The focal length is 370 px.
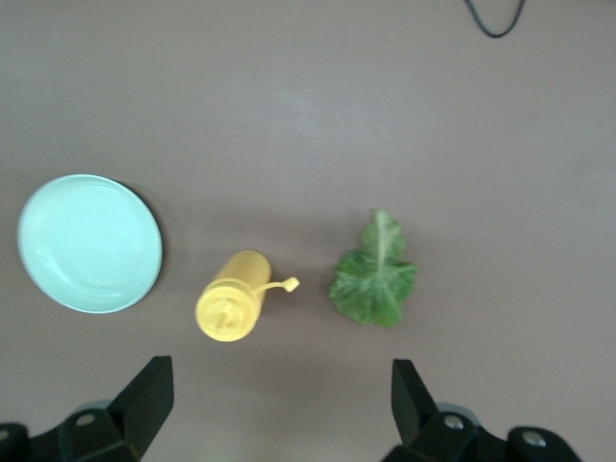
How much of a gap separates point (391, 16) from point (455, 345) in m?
0.47

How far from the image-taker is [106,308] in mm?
537

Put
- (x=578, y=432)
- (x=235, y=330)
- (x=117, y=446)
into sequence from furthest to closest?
(x=578, y=432) → (x=235, y=330) → (x=117, y=446)

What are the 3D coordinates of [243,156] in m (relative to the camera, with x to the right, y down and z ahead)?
(-0.093, -0.105, 0.515)

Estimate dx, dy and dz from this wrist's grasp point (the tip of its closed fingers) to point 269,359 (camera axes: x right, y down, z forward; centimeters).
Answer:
(-5.1, 13.5, 40.7)

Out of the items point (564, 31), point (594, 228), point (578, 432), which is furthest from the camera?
point (578, 432)

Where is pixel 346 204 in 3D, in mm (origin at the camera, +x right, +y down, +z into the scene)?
(51, -39, 525)

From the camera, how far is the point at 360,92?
49.7 centimetres

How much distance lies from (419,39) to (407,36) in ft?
0.05

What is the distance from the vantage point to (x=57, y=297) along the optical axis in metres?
0.54

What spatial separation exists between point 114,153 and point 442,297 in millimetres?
514

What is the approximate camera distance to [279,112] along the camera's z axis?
504 mm

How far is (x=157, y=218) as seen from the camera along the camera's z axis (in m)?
0.53

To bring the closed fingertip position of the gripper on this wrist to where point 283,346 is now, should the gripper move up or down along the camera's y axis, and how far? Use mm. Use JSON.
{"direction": "down", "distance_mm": 113}

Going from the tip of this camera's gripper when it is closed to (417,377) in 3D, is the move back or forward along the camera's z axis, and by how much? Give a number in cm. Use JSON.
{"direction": "back", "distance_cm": 3.5}

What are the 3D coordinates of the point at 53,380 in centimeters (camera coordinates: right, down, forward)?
(-40.6, 23.4, 58.3)

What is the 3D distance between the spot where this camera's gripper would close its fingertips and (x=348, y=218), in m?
0.38

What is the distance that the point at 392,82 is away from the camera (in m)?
0.49

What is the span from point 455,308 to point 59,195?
1.941 feet

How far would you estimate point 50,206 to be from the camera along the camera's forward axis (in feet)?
1.71

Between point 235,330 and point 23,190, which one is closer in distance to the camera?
point 235,330

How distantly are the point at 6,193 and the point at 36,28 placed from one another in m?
0.23

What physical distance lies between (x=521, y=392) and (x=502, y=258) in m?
0.22

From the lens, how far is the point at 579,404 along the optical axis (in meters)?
0.57

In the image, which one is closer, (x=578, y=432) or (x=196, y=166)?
(x=196, y=166)

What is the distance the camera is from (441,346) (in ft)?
1.84
